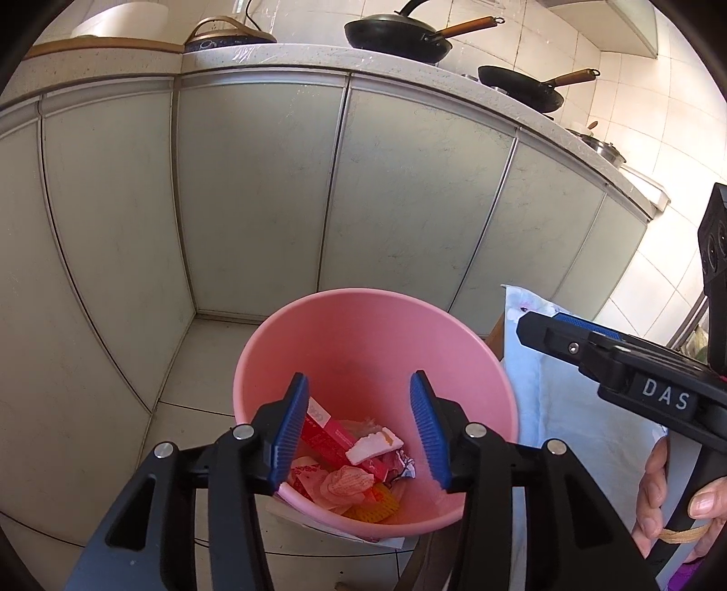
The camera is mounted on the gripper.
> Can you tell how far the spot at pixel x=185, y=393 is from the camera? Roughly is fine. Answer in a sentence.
I'd estimate 59 cm.
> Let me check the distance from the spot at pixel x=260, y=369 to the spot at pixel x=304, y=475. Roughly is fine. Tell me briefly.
Just about 18 cm.
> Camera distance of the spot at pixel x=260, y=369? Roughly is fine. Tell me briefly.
21 cm, roughly.
